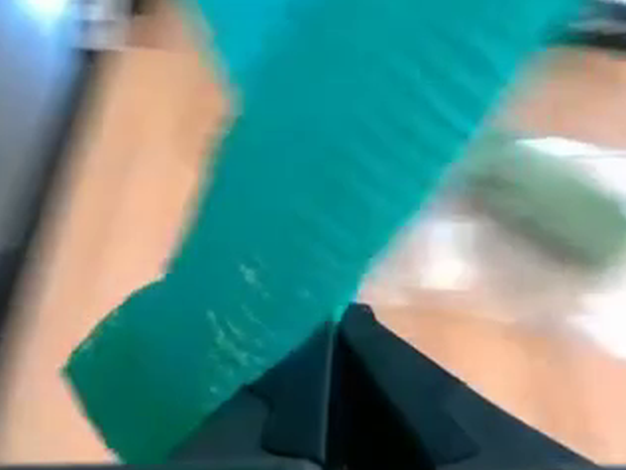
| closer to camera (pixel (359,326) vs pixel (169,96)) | Pixel (359,326) |
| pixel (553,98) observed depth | 52 centimeters |
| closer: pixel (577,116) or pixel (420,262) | Pixel (420,262) |
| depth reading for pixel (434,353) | 33 centimeters |
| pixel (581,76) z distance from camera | 56 centimeters |
